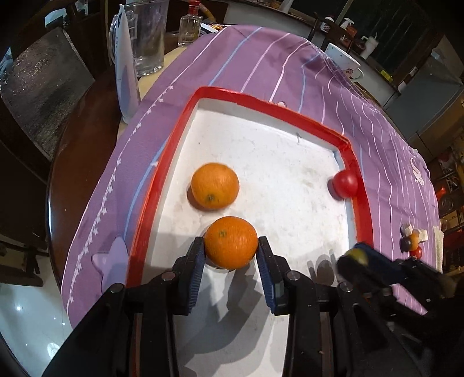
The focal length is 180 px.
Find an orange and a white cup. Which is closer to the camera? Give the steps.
Orange: pixel (231, 238), depth: about 10.6 cm
White cup: pixel (345, 62), depth: about 27.7 cm
Comparison: 10.6 < 27.7
Answer: orange
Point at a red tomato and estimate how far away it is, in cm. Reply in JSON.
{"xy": [345, 181], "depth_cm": 16.3}
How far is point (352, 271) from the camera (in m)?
0.098
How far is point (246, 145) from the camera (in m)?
0.176
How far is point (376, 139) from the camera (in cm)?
29.4
